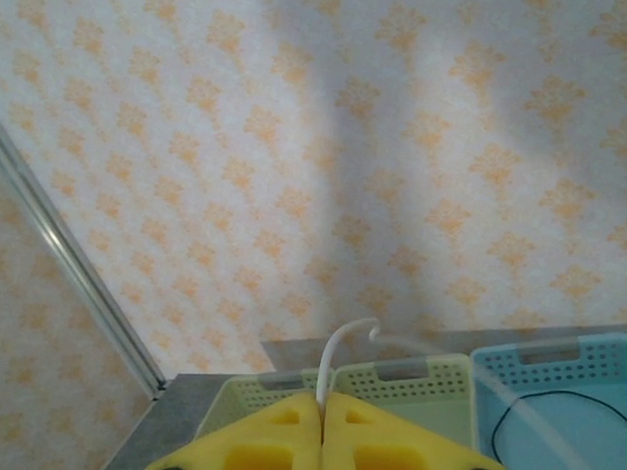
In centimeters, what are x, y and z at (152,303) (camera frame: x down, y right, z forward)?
(13.8, -32.3, 93.2)

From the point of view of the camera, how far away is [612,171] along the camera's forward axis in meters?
0.52

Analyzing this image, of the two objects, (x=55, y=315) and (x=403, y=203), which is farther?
(x=55, y=315)

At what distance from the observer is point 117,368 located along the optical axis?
3.231 feet

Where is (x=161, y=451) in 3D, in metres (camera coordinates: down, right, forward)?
(0.389, -0.272, 0.827)

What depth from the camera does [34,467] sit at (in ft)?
2.66

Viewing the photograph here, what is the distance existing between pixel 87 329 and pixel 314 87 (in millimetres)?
688

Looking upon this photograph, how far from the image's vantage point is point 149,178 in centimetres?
76.6

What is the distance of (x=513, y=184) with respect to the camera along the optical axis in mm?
565

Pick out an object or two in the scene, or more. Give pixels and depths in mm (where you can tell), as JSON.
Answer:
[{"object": "whitish cable", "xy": [325, 360]}, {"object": "pale green basket", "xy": [417, 371], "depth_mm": 685}, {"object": "blue basket", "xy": [605, 349], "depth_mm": 600}, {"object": "loose black cable", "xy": [576, 393]}]

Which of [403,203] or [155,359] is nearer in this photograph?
[403,203]

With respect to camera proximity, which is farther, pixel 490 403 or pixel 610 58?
pixel 490 403

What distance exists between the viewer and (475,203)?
0.59 metres

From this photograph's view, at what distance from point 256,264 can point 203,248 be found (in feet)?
0.33

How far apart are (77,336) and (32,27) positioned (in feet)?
1.82

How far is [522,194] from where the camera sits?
1.863 feet

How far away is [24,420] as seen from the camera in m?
0.81

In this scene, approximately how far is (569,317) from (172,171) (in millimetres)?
629
